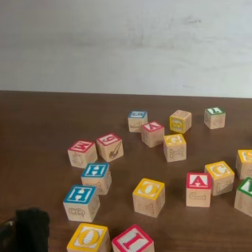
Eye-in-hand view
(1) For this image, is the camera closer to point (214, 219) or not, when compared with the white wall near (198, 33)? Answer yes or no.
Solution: yes
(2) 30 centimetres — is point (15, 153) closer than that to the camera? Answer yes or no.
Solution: no
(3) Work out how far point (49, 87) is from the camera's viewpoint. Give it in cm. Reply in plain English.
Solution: The z-distance from the camera to point (49, 87) is 71.4 centimetres.
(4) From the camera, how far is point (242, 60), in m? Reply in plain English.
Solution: Along the camera's viewing axis, point (242, 60) is 0.535 metres out.
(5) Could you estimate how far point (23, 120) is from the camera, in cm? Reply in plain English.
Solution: Point (23, 120) has a depth from the camera of 58.3 centimetres.
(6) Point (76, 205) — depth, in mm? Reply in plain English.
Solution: The estimated depth of point (76, 205) from the camera is 305 millimetres.
